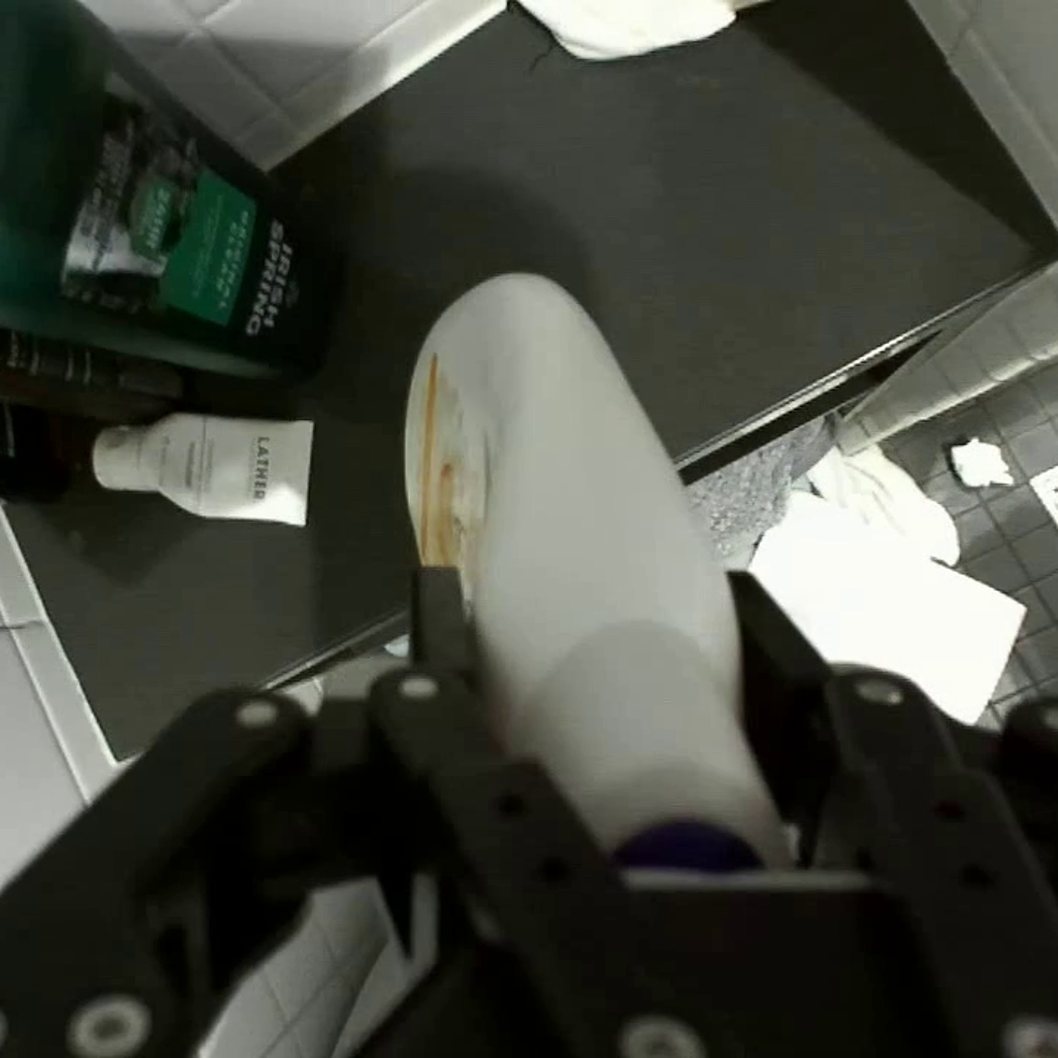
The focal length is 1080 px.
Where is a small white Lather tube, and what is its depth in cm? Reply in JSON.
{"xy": [218, 469], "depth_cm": 49.6}
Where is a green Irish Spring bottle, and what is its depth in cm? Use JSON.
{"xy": [12, 175], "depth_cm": 27.1}
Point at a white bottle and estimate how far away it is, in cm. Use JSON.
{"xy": [569, 469], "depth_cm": 16.1}
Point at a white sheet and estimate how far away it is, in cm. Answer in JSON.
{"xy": [894, 604], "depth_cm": 125.9}
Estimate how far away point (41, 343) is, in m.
0.40
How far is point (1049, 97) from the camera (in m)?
0.35
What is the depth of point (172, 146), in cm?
32.3
